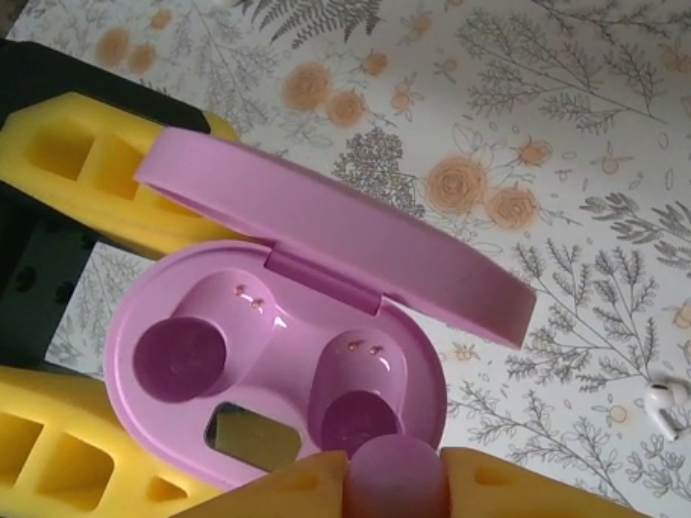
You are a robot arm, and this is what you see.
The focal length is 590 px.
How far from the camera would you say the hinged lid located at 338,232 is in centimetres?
6.7 centimetres.

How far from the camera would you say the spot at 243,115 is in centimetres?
47.8 centimetres.

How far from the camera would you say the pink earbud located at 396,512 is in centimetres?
7.8 centimetres.

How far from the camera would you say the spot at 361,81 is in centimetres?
43.9 centimetres.

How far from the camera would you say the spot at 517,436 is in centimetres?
34.7 centimetres.

